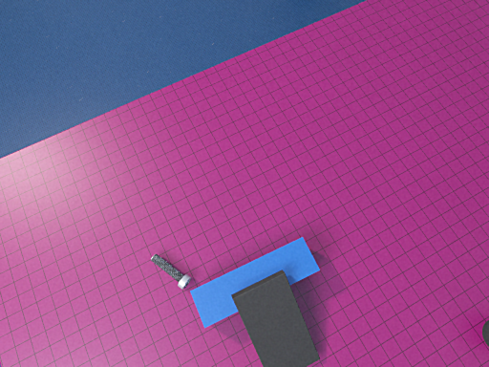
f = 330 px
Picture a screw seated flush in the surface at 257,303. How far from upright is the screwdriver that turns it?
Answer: 27 deg
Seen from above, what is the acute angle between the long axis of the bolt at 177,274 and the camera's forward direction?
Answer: 54 deg
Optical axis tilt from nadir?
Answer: 19 deg
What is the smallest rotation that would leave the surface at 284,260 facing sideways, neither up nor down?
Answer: 90 deg
